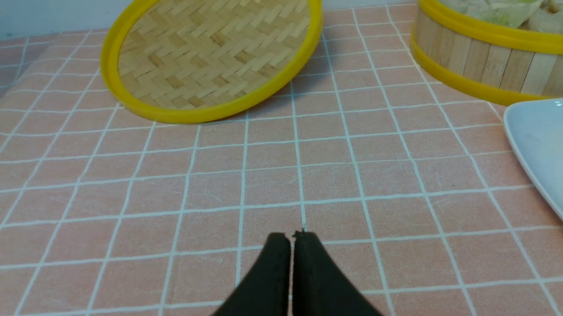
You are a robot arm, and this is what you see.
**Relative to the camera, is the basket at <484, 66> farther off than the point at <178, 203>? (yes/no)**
yes

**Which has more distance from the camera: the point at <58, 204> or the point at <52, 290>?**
the point at <58, 204>

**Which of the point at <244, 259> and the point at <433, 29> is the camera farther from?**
the point at <433, 29>

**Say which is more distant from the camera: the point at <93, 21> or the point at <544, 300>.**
the point at <93, 21>

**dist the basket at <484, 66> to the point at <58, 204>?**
0.398 meters

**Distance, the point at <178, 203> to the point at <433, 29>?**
0.308 meters

